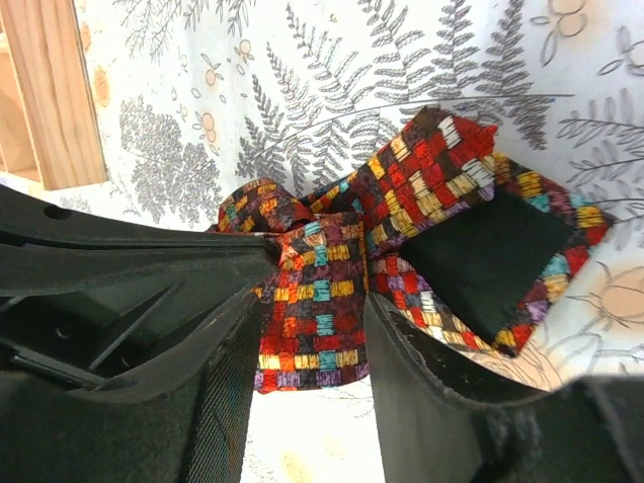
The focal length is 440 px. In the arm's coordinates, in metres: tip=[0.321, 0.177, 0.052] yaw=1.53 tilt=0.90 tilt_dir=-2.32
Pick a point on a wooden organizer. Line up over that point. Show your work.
Wooden organizer: at (12, 37)
Going straight down, the gripper lands at: (343, 288)
Gap right in the image ≈ -0.290 m
Gap up in the image ≈ 0.107 m
Image right, in the arm's axes = (cos(yaw), sin(yaw)) = (cos(1.53), sin(1.53)) = (0.041, 0.999)
Image up, in the arm's axes = (-sin(yaw), cos(yaw)) = (-0.999, 0.041)
Move = gap right * image right + gap up * image up = -0.290 * (0.041, 0.999) + 0.107 * (-0.999, 0.041) = (-0.119, -0.285) m
Target = tip + move = (0.321, 0.177) + (-0.119, -0.285) = (0.202, -0.108) m
Length of the move = sqrt((-0.119)^2 + (-0.285)^2) = 0.309 m
Lined up already (within 0.02 m)? 0.309 >= 0.02, so no
